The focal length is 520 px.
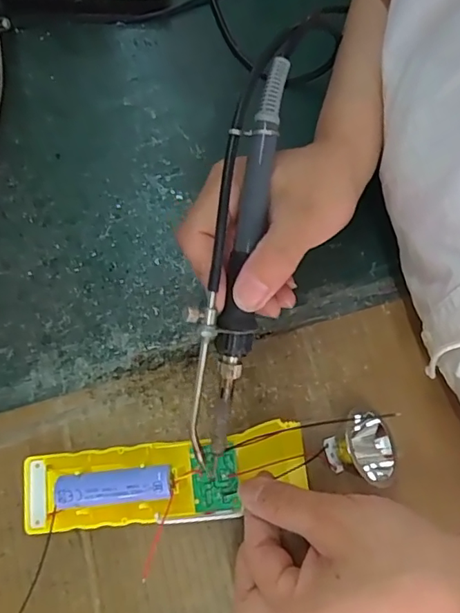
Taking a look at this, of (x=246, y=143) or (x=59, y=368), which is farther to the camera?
(x=59, y=368)

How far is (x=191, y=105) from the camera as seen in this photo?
378 millimetres

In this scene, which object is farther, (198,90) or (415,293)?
(198,90)

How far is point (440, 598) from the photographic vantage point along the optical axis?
0.709 feet

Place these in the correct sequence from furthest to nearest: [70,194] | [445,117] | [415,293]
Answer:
[70,194]
[415,293]
[445,117]

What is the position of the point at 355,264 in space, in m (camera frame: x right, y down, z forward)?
(0.084, -0.029, 0.347)

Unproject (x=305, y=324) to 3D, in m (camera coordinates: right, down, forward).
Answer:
(0.049, 0.011, 0.337)

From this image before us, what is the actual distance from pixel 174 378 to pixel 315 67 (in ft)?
0.77

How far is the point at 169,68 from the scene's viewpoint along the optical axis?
382 mm

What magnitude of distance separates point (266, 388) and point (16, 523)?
16.7 centimetres

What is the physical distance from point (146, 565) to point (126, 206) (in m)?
0.23

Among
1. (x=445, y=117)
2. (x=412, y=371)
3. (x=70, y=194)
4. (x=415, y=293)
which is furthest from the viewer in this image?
(x=70, y=194)

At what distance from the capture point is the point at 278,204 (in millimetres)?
256

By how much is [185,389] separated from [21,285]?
13.0cm

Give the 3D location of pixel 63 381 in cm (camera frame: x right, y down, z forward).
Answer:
(-10.6, 4.7, 33.2)

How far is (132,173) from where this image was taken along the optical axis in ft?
1.19

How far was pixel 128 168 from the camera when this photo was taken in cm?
36.4

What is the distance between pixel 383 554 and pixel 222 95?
0.32m

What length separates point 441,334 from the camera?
0.27 metres

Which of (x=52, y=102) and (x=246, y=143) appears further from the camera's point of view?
(x=52, y=102)

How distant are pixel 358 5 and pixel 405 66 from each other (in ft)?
0.30

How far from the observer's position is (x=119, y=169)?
364 millimetres

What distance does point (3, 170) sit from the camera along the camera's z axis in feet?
1.18
